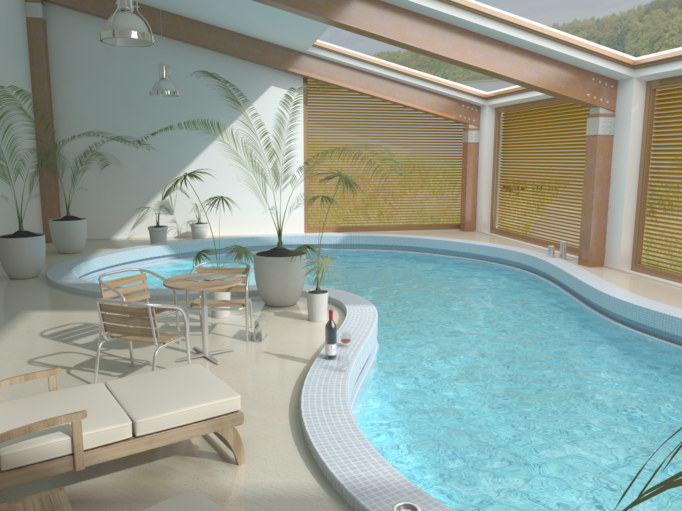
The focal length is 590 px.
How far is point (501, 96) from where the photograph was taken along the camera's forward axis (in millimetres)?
13265

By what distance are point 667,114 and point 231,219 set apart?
901 centimetres

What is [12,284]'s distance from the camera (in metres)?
8.55

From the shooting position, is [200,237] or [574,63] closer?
[574,63]

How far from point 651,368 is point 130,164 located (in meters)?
11.1

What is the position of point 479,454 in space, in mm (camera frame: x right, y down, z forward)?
(983, 1412, 4180)

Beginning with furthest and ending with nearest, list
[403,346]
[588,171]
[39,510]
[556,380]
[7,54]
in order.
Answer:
[7,54] → [588,171] → [403,346] → [556,380] → [39,510]

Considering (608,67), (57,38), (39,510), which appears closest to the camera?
(39,510)

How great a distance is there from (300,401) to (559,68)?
292 inches

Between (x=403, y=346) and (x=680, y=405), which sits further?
(x=403, y=346)

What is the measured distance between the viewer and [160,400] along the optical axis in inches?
133

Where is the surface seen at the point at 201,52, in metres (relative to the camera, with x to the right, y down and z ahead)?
(-3.09, -4.50, 13.06)

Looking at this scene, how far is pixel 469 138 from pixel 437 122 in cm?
105

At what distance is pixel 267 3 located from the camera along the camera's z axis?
8388 millimetres

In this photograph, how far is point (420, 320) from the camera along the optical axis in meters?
7.64

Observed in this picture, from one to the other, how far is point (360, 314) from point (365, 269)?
454 centimetres

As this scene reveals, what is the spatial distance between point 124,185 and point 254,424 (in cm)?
1038

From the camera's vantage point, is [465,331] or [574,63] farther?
[574,63]

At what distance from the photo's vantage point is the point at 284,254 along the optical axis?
7.15 meters

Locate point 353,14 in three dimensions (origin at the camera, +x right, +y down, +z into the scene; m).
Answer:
(0.18, -3.45, 8.46)

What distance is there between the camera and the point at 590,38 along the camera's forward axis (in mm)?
17468

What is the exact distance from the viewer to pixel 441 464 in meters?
4.05

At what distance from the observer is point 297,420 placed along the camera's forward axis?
4131 millimetres
